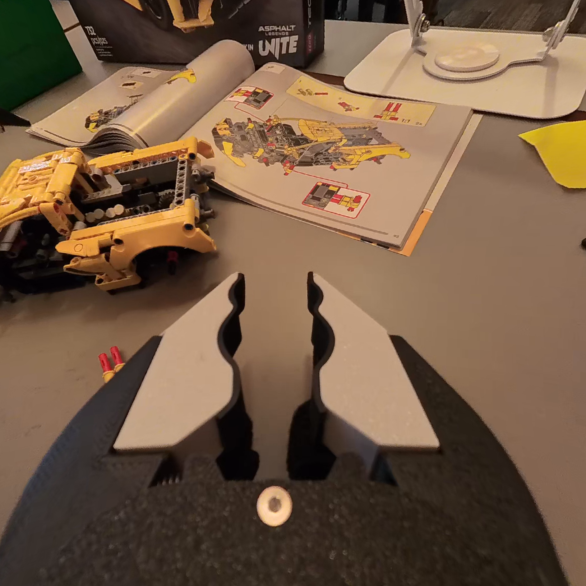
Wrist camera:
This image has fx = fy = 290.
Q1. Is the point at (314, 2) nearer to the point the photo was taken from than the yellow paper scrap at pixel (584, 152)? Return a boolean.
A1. False

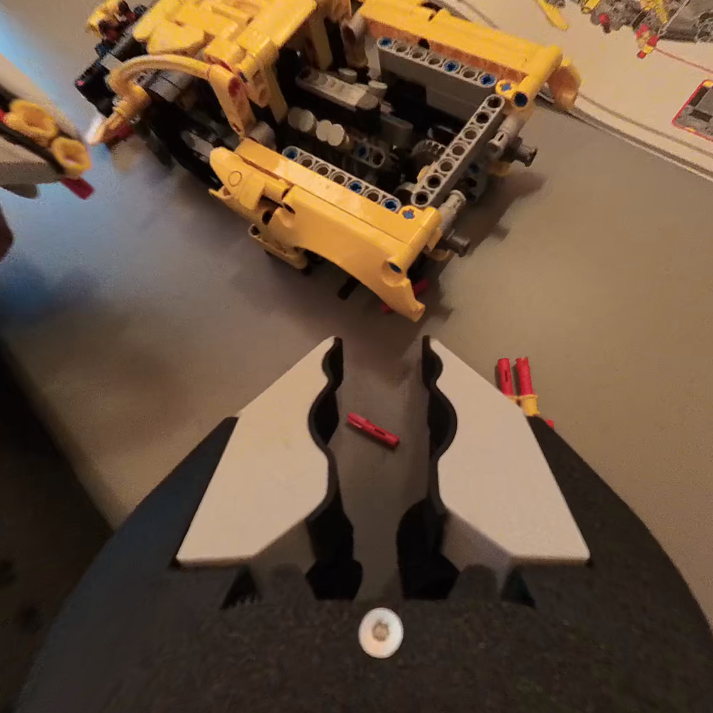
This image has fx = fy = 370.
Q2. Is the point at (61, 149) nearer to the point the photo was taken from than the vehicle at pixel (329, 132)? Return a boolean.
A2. True

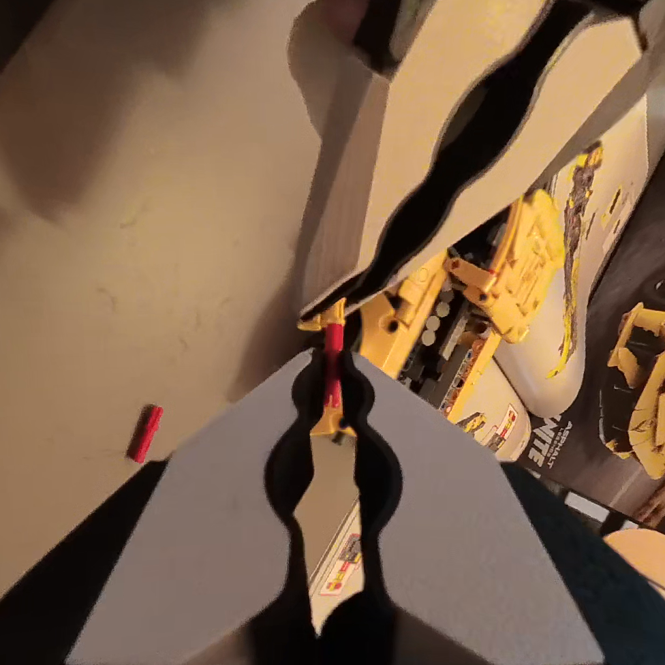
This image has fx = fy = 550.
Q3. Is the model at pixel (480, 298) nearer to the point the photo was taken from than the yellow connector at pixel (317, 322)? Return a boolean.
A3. False

